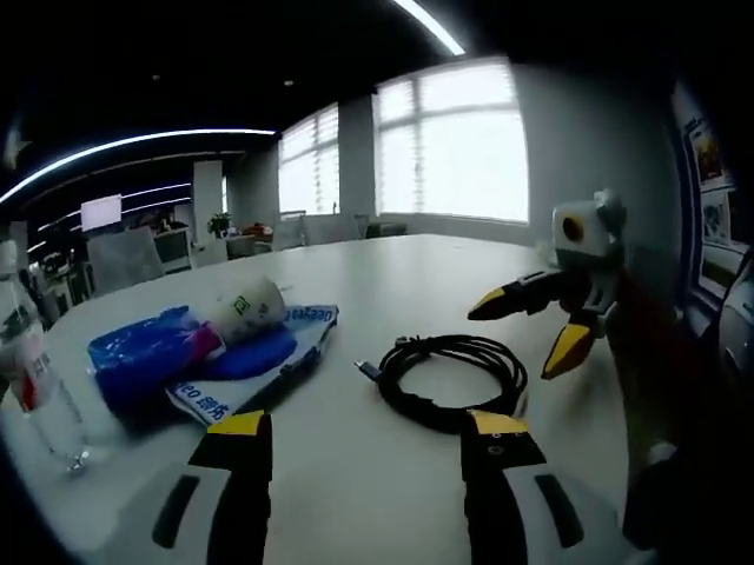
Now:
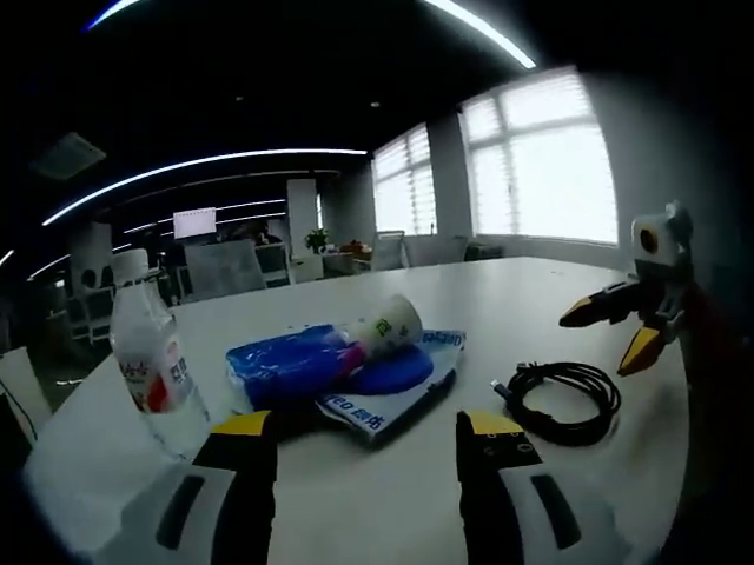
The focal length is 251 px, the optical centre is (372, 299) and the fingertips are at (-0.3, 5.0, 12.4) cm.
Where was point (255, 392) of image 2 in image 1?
[105, 383]
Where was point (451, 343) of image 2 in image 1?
[321, 319]
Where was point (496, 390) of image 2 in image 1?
[362, 370]
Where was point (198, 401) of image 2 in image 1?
[66, 396]
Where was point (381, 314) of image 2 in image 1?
[241, 292]
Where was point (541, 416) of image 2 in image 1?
[418, 400]
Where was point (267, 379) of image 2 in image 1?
[114, 368]
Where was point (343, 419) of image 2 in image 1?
[189, 409]
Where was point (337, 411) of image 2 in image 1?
[184, 400]
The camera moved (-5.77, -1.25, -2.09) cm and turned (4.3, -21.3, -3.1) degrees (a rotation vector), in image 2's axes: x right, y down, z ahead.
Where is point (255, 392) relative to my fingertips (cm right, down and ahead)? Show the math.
In image 1: (105, 383)
Lens distortion: too large to triangulate
Depth ≈ 17.0 cm
Right of the camera ≈ -9.1 cm
Down from the camera ≈ 7.3 cm
From the fingertips = (right, down, depth) - fingertips = (-9.1, 7.3, 17.0) - (-0.3, 5.0, 12.4) = (-8.8, 2.3, 4.6) cm
Between the fingers? no
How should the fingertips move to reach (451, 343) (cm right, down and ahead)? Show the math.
In image 1: (321, 319)
Lens distortion: too large to triangulate
Depth ≈ 32.3 cm
Right of the camera ≈ 10.8 cm
Down from the camera ≈ 5.9 cm
From the fingertips = (right, down, depth) - fingertips = (10.8, 5.9, 32.3) - (-0.3, 5.0, 12.4) = (11.1, 0.9, 19.9) cm
Between the fingers? no
